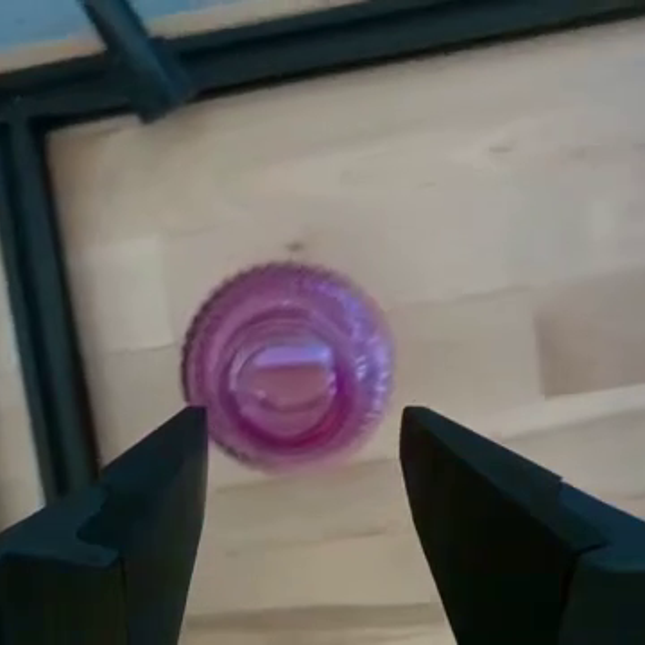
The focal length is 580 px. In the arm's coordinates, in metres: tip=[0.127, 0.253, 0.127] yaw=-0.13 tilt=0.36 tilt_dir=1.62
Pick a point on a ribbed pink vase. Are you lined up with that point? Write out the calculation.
Ribbed pink vase: at (289, 339)
Where the gripper would land: (300, 412)
Offset right in the picture ≈ -0.002 m
Offset up in the picture ≈ 0.017 m
Picture right, in the arm's axes = (cos(yaw), sin(yaw)) = (cos(-0.13), sin(-0.13)) = (0.992, -0.130)
Picture up, in the arm's axes = (-sin(yaw), cos(yaw)) = (0.130, 0.992)
Move = offset right · picture right + offset up · picture up = -0.002 · (0.992, -0.130) + 0.017 · (0.130, 0.992) = (0.000, 0.017) m
Target = tip + move = (0.127, 0.253) + (0.000, 0.017) = (0.127, 0.270) m
Distance to move = √(0.000² + 0.017²) = 0.017 m
Lined up (within 0.02 m)? 0.017 < 0.02, so yes
